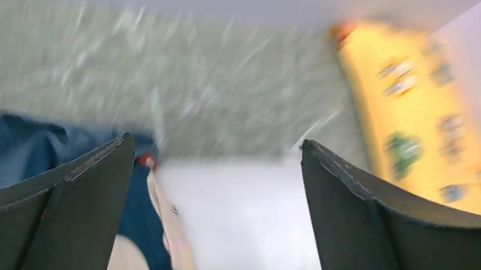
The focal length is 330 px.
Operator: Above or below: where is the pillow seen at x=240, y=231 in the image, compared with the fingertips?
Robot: below
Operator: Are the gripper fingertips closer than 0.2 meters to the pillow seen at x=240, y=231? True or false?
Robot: false
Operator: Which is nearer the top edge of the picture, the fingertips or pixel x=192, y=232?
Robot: the fingertips
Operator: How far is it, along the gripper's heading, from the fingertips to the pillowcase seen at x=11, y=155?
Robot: approximately 108 millimeters
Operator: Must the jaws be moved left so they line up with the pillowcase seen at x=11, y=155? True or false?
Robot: true
